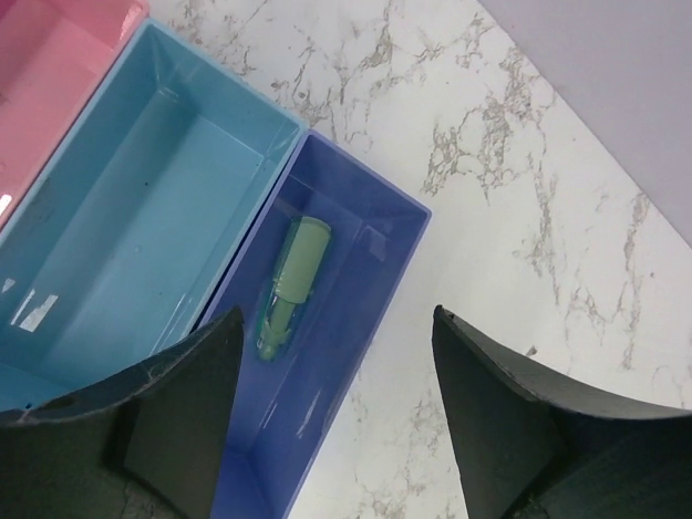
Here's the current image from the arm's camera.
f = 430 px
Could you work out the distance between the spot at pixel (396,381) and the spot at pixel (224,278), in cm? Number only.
15.6

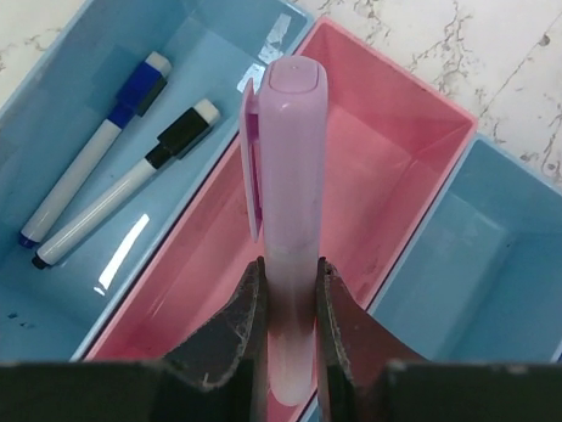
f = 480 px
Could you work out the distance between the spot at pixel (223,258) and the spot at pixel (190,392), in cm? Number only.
19.7

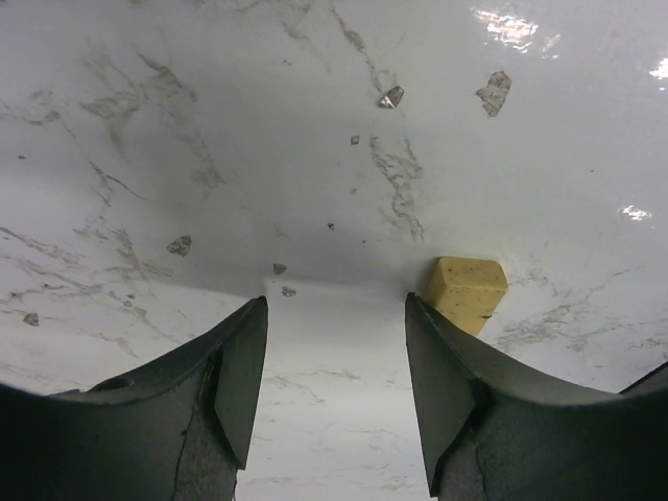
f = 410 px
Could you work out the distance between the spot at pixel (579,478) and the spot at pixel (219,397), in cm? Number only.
6.8

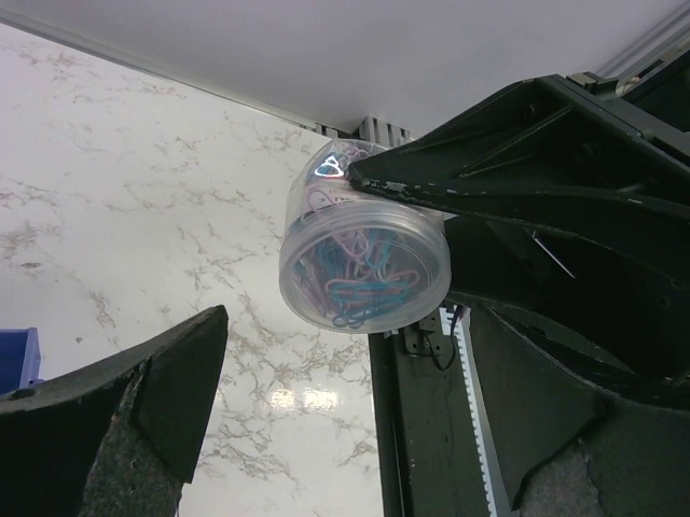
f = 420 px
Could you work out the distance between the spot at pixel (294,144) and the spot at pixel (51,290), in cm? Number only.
35.6

